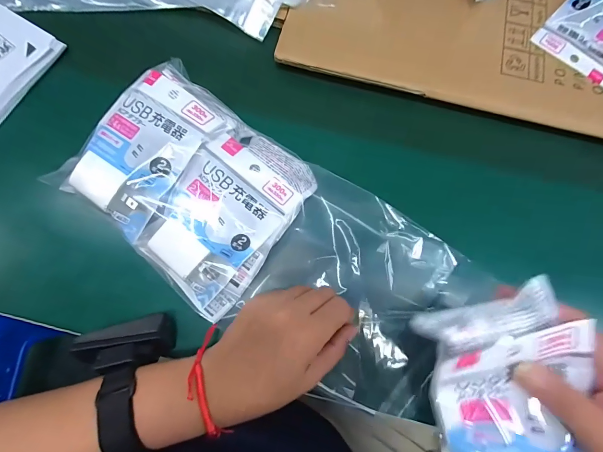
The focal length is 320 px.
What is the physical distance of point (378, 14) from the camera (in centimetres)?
36.9

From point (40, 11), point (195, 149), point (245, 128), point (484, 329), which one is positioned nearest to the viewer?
point (484, 329)

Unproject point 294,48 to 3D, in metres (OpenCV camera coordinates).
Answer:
(-0.008, -0.191, 0.346)

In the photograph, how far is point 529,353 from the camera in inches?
7.94

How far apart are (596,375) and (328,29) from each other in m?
0.382

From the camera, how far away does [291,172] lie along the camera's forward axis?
29.9cm

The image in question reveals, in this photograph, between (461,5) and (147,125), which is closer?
(147,125)

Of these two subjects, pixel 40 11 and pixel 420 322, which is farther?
pixel 40 11

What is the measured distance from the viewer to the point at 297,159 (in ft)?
1.025

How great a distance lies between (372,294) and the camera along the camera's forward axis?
305mm

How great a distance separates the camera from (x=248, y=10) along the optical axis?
349 mm

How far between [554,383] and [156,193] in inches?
12.39

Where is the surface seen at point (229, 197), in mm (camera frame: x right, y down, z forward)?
(-61, -24, 276)

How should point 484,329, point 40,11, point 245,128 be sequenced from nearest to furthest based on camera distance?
1. point 484,329
2. point 245,128
3. point 40,11

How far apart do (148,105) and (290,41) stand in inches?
6.63

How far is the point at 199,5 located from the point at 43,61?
179 mm

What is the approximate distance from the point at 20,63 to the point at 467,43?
483 millimetres

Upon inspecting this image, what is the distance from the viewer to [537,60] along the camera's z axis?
1.156ft

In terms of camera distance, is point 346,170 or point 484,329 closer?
point 484,329

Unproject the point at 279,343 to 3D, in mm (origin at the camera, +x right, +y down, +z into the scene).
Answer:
(-15, 82, 226)

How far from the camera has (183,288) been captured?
28.1 centimetres

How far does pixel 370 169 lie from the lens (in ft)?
1.378

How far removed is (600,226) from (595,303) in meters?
0.127
